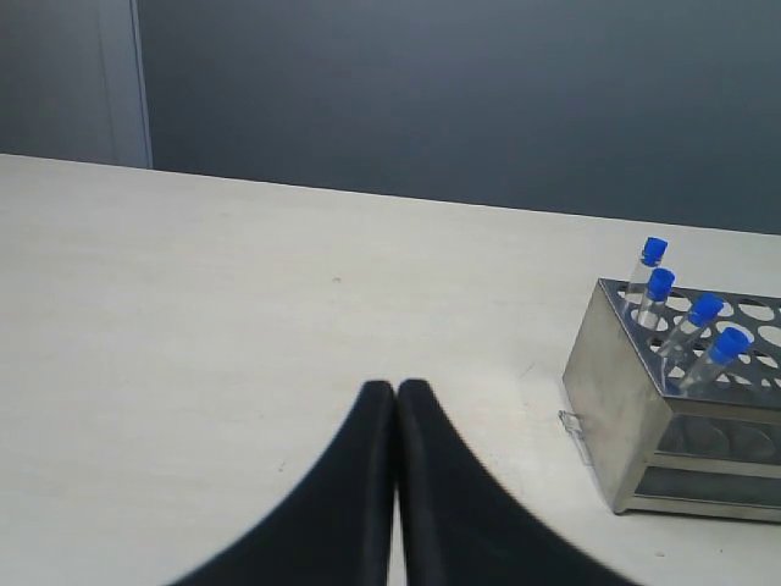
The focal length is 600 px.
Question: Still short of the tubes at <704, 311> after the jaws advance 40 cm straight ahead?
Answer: no

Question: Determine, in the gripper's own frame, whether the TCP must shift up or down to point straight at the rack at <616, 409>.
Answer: down

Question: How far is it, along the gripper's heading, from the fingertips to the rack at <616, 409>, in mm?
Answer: 207 mm

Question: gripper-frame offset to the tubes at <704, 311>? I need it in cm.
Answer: 18 cm to the right, then 8 cm down, then 22 cm forward

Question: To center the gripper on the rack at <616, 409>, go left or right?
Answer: right

